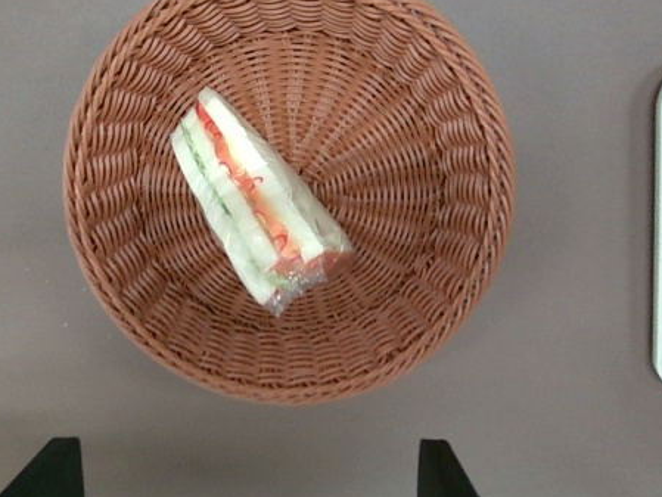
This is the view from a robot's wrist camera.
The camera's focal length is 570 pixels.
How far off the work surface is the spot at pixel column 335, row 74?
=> 1.6 centimeters
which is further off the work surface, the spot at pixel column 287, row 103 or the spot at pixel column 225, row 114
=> the spot at pixel column 225, row 114
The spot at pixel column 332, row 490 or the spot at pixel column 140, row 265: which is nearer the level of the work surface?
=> the spot at pixel column 332, row 490
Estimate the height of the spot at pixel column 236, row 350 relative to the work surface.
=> 3.1 centimeters
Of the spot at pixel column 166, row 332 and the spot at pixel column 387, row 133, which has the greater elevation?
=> the spot at pixel column 166, row 332
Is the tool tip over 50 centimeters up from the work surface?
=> no
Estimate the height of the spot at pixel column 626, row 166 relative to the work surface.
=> 0.0 centimeters
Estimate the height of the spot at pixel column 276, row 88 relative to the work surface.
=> 1.5 centimeters
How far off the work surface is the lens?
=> 42.1 centimeters
